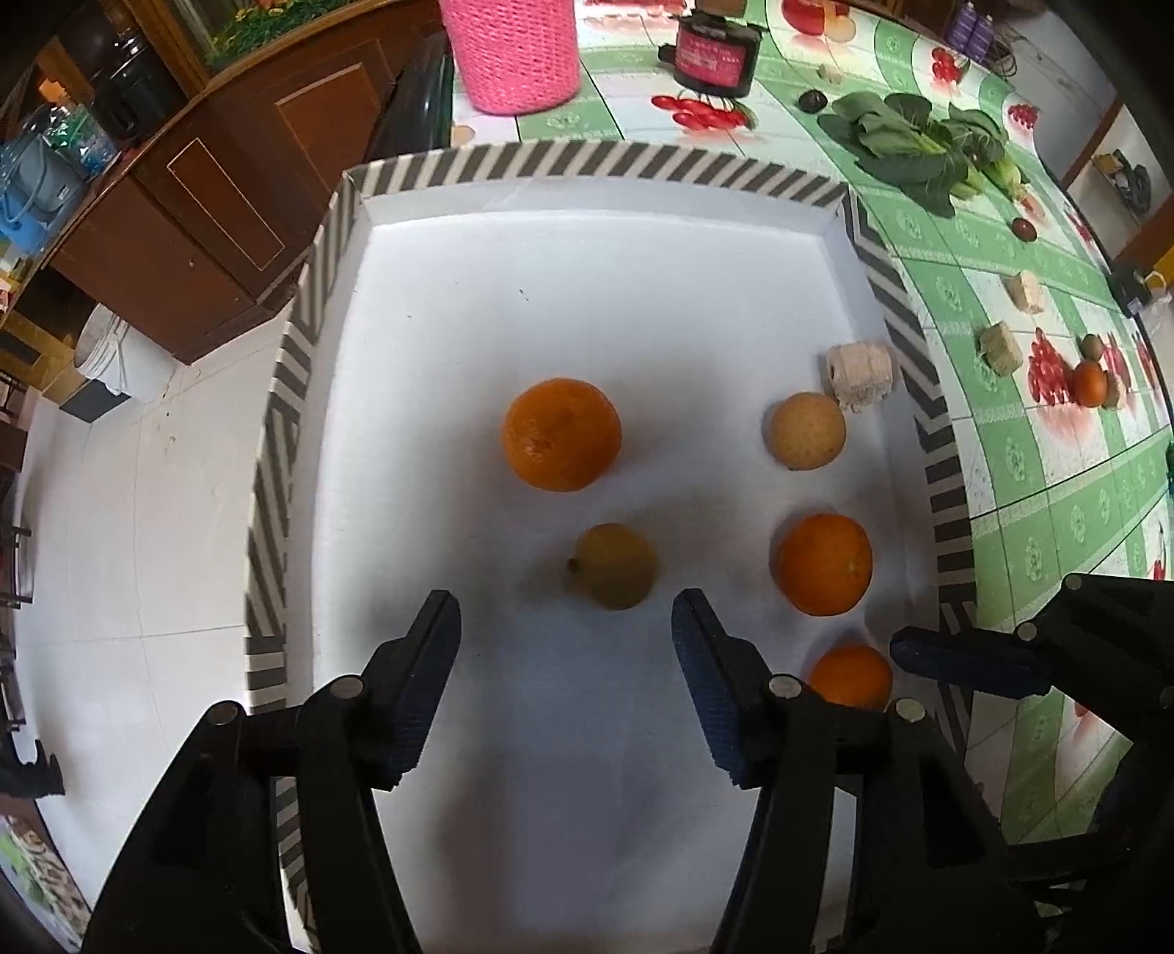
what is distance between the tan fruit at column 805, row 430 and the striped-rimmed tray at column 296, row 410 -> ~16.2 centimetres
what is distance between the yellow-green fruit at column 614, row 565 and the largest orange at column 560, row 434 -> ~4.0 centimetres
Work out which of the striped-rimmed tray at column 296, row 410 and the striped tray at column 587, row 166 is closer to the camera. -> The striped-rimmed tray
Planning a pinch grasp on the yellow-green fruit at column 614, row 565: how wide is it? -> ~2.6 centimetres
